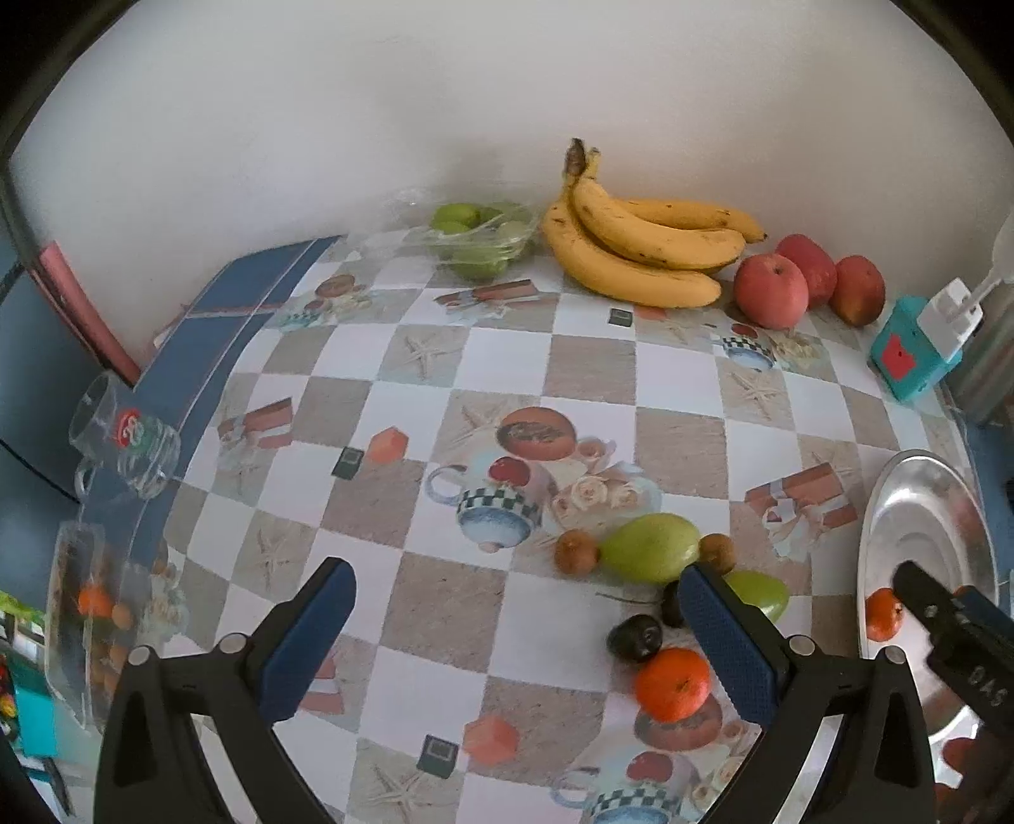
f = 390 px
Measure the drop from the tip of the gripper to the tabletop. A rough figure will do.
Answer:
9 centimetres
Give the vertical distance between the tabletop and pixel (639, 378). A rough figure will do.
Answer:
0 centimetres
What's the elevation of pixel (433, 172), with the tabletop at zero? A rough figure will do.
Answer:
7 centimetres
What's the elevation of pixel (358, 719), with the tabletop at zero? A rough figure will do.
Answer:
0 centimetres
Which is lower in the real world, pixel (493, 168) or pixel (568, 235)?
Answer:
pixel (568, 235)
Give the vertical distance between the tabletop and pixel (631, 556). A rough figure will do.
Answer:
3 centimetres
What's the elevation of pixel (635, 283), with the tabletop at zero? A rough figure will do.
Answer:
2 centimetres
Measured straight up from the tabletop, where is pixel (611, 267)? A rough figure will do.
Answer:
3 centimetres
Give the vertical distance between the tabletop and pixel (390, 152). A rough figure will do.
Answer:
10 centimetres
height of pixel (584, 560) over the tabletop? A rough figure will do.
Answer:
2 centimetres
